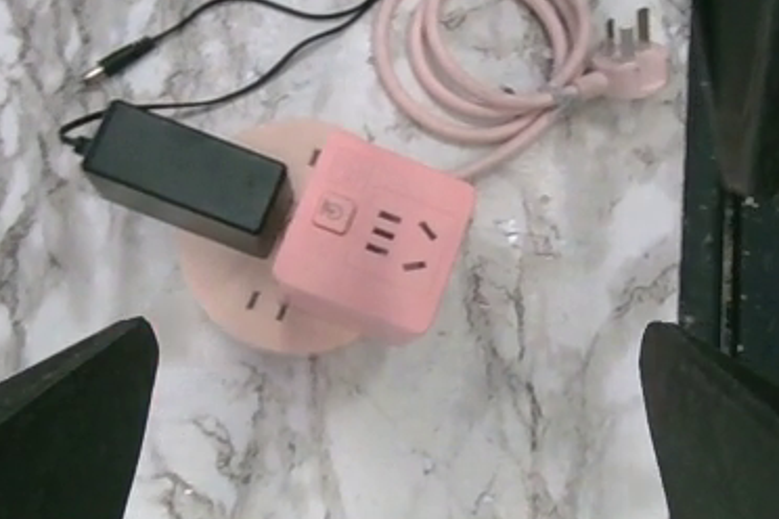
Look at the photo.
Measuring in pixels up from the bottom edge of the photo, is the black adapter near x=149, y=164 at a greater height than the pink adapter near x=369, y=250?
yes
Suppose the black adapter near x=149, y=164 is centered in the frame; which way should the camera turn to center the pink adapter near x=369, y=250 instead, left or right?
right
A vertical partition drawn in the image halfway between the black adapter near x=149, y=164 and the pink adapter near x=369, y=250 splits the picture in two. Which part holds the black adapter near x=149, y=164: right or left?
left
